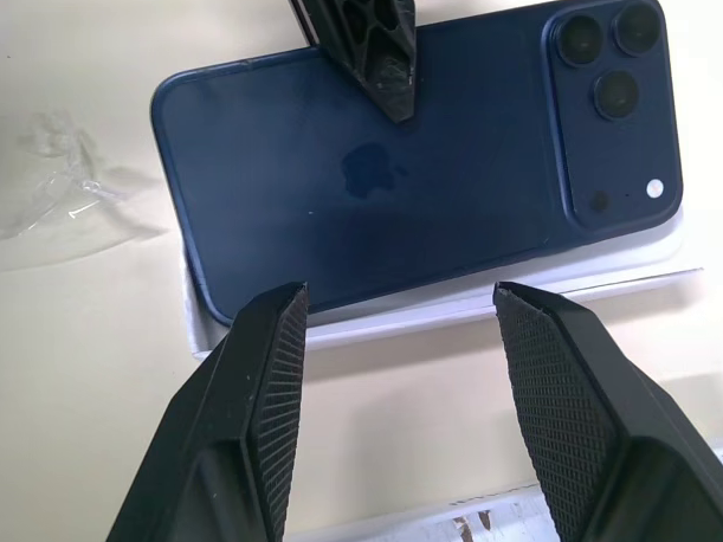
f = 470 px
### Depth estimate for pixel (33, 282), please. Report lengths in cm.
15.0 cm

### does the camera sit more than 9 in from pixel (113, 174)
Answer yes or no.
No

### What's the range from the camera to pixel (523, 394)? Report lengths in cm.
8.7 cm

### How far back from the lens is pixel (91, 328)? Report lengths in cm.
14.5 cm

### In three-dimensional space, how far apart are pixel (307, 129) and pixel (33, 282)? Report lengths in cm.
10.3 cm

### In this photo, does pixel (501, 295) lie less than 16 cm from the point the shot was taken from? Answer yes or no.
Yes

